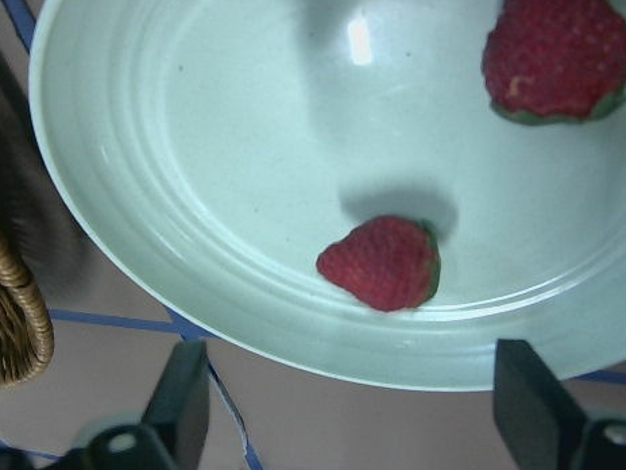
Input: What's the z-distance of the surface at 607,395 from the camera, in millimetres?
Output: 275 millimetres
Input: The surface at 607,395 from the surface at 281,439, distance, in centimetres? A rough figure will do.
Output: 20 centimetres
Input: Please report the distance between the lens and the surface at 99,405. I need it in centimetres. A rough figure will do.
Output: 42 centimetres
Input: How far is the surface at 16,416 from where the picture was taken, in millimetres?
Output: 471 millimetres
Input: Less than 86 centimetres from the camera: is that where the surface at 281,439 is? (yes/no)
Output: yes
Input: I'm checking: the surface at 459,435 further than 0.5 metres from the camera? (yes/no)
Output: no
